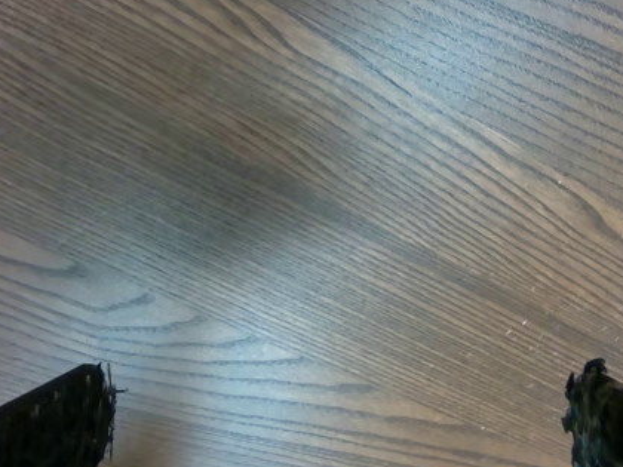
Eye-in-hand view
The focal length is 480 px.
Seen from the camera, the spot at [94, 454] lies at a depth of 95 mm.
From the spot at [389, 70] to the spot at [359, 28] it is 24 mm.
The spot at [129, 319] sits 274 mm from the camera.
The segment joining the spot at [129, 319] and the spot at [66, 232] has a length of 58 mm.
